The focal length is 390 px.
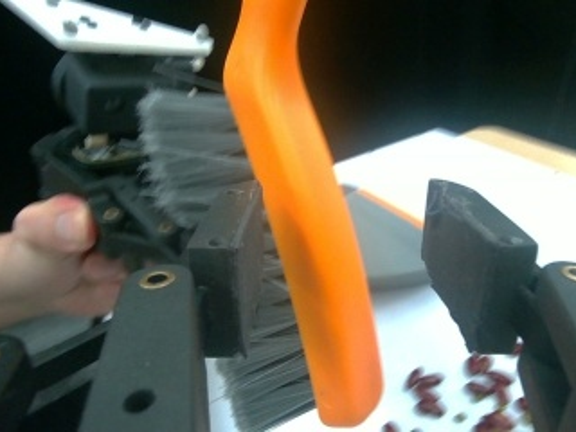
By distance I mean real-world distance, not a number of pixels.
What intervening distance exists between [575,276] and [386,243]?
307 millimetres

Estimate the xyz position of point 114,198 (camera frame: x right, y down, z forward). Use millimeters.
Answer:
(-71, -7, 167)

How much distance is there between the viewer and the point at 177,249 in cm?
15.2

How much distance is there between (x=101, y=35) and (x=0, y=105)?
2.296ft

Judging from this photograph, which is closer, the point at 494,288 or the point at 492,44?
the point at 494,288

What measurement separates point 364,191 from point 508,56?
3.734 ft

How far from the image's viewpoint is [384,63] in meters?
1.273

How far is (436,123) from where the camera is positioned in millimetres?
1495

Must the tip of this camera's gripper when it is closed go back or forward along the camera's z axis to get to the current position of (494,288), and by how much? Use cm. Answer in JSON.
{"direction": "back", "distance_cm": 3.8}

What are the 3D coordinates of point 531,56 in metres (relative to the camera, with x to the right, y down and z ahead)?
(0.788, -0.516, 1.202)

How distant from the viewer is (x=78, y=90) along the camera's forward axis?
6.68 inches

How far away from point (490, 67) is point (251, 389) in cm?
147.7

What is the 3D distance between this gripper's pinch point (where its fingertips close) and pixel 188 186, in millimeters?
68

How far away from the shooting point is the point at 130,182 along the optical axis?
0.177m

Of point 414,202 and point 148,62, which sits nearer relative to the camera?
point 148,62

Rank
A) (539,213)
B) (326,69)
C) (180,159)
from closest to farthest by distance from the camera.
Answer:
(180,159) < (539,213) < (326,69)

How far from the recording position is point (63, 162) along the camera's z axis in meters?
0.174

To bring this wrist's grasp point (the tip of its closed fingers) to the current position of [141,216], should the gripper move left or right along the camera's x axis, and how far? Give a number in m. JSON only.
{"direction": "left", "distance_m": 0.074}

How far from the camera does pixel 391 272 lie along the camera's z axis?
336 mm

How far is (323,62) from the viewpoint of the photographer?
45.87 inches

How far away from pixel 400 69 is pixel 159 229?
4.407ft

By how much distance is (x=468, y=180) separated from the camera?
44.8cm

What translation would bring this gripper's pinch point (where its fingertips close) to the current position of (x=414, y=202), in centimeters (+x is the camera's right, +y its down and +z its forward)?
(12.5, -2.1, 31.6)

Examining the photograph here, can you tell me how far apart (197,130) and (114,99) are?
53mm

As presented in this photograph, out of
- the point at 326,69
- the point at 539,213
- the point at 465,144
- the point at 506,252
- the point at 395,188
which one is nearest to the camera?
the point at 506,252

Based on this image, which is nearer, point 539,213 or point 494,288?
point 494,288

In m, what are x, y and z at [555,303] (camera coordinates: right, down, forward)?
(0.045, 0.015, 0.063)
